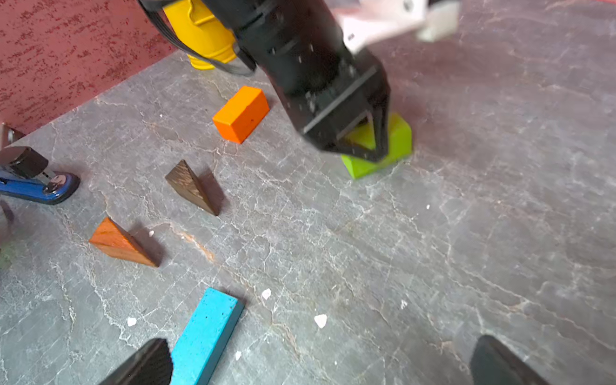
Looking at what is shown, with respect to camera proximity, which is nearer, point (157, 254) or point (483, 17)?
point (157, 254)

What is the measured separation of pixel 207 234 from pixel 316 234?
105 millimetres

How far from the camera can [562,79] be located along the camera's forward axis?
0.304m

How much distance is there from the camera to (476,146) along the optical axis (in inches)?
11.13

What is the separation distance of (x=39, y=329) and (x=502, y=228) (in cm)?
39.4

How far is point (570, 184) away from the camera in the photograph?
0.241 meters

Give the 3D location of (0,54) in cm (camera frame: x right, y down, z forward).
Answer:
(-47.7, -20.0, 49.2)

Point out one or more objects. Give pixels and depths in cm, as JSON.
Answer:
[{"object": "dark wedge", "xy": [193, 188], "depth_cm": 29.7}, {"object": "blue bar", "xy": [204, 353], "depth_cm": 22.1}, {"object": "worktop", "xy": [552, 198], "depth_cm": 23.8}]

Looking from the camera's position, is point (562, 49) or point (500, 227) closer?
point (500, 227)

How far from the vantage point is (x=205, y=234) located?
300 millimetres

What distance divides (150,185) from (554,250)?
38.2 cm

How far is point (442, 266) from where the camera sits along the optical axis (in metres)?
0.229

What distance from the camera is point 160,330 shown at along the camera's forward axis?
0.255 meters

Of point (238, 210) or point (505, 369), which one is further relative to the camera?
point (238, 210)

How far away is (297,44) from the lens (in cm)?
18.3

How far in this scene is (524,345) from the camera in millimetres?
191

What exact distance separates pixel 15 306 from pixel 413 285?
36.1cm

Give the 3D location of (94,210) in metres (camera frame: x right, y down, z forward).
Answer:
(-0.238, 0.018, 0.358)
